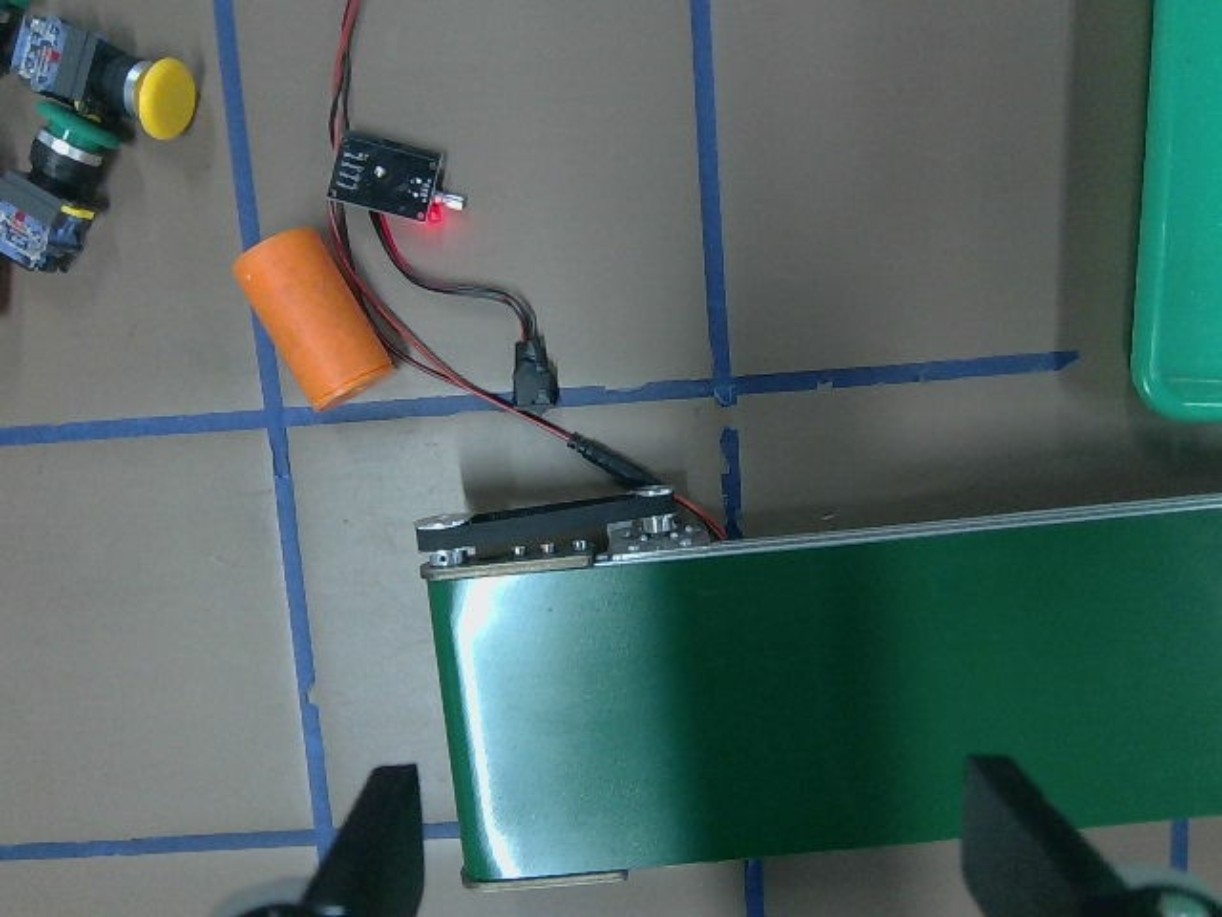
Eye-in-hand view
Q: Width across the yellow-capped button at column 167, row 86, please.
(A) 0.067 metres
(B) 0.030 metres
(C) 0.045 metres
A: B
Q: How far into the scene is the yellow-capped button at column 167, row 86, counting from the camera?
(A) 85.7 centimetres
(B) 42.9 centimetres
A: B
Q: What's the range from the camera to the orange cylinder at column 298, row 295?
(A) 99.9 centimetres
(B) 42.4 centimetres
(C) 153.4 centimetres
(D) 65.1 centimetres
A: B
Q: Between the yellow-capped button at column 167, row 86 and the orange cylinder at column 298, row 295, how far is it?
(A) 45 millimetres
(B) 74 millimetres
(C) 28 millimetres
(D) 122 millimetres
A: D
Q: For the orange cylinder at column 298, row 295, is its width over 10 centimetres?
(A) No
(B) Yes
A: A
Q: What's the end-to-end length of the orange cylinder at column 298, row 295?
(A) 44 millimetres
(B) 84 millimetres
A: B
